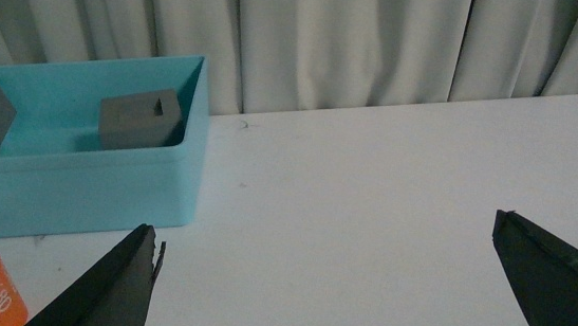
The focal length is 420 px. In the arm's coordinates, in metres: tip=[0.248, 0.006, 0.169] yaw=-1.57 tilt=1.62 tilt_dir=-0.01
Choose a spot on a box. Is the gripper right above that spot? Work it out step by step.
Box: at (56, 196)
Spot straight below the gripper: below the picture
Offset right in the picture ~ -0.222 m
Offset up in the picture ~ 0.249 m
Picture right, in the arm's axes = (cos(yaw), sin(yaw)) = (cos(-1.57), sin(-1.57)) = (0.001, -1.000)
Picture up, in the arm's axes = (-sin(yaw), cos(yaw)) = (1.000, 0.001)
Move = offset right * picture right + offset up * picture up = -0.222 * (0.001, -1.000) + 0.249 * (1.000, 0.001) = (0.249, 0.222) m
Target = tip + move = (0.248, 0.006) + (0.249, 0.222) = (0.497, 0.228) m
Length of the move = sqrt(0.249**2 + 0.222**2) = 0.334 m
Lined up (within 0.02 m)? 0.334 >= 0.02, so no
